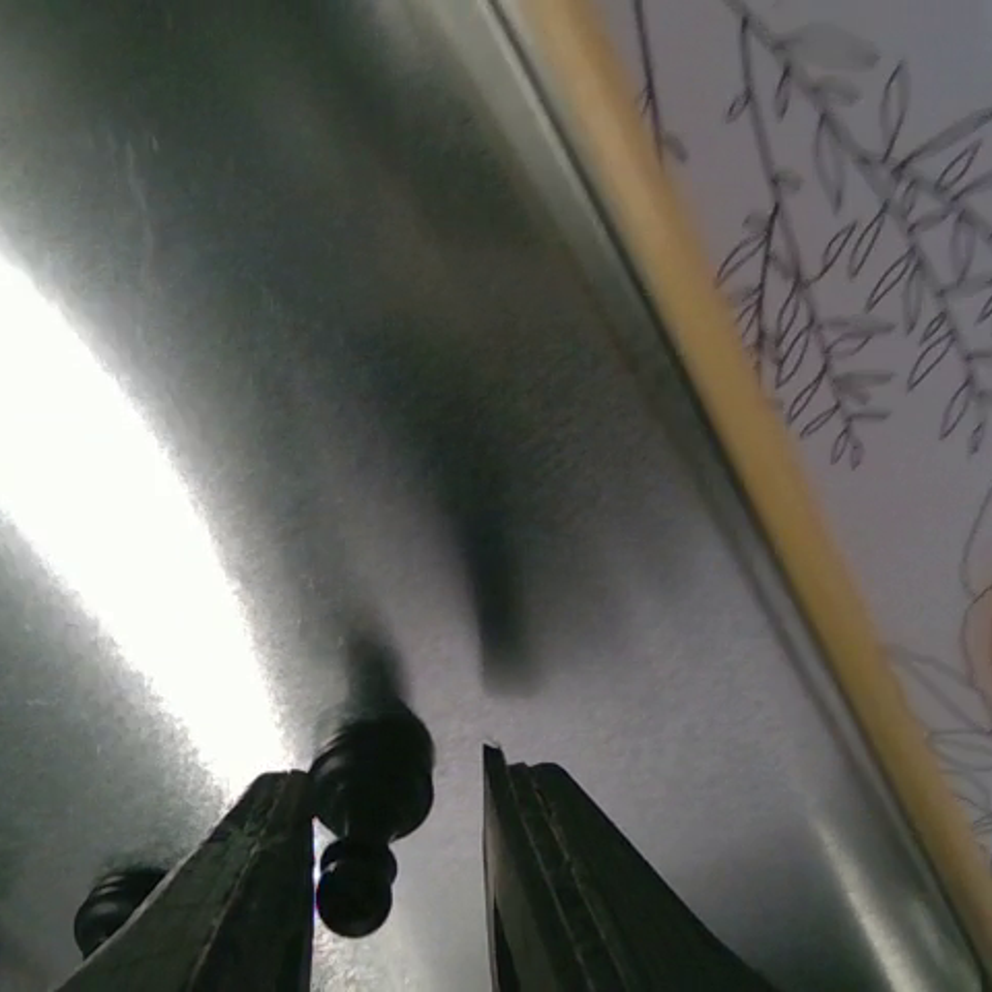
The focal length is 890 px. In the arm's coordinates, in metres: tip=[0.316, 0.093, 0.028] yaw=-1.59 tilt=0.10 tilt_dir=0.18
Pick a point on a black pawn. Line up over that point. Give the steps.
Black pawn: pixel (373, 765)
Going straight down, the gripper lands at: (420, 725)
Offset right in the picture ≈ -0.006 m
Offset up in the picture ≈ -0.003 m
Picture right, in the arm's axes = (cos(yaw), sin(yaw)) = (cos(-1.59), sin(-1.59)) = (-0.019, -1.000)
Picture up, in the arm's axes = (-sin(yaw), cos(yaw)) = (1.000, -0.019)
Move = offset right × picture right + offset up × picture up = -0.006 × (-0.019, -1.000) + (-0.003) × (1.000, -0.019) = (-0.003, 0.006) m
New position = tip + move = (0.316, 0.093) + (-0.003, 0.006) = (0.313, 0.099) m
Distance to move = √((-0.003)² + 0.006²) = 0.007 m
Lined up before the move (within 0.02 m)? 0.007 < 0.02, so yes
